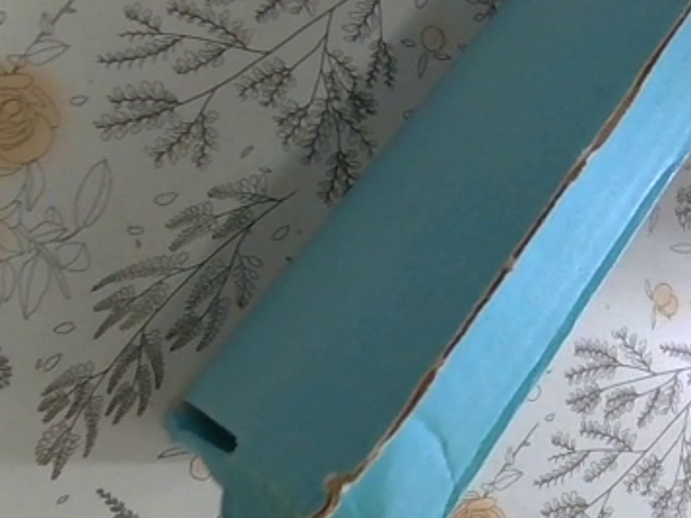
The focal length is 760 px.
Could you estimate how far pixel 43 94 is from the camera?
21.8 cm

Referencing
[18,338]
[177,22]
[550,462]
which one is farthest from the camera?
[550,462]

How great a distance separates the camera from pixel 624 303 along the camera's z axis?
0.940 ft

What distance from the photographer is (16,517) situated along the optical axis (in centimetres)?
20.9

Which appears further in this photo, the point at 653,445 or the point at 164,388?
the point at 653,445

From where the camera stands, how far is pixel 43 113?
0.218 m

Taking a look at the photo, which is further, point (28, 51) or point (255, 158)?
point (255, 158)

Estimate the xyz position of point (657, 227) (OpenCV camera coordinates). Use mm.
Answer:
(121, -12, 294)

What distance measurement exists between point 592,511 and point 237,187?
177 millimetres

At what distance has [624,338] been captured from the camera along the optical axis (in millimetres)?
286

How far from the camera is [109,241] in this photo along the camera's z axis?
0.222m

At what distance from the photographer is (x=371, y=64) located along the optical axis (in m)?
0.255

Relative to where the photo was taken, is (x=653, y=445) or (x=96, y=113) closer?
(x=96, y=113)

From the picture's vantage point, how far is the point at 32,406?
0.212 meters

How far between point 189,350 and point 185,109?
0.239 ft

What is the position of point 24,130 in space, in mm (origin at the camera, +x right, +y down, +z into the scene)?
(-91, -36, 216)

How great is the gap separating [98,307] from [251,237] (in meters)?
0.051

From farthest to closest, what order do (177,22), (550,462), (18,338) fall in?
(550,462) > (177,22) > (18,338)

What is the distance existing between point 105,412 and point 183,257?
0.167ft

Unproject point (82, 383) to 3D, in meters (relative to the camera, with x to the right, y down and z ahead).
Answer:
(-0.076, 0.036, 0.217)

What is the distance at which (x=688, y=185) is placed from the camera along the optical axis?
0.299m

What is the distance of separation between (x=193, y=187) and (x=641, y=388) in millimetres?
184

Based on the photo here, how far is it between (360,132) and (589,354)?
0.119 m
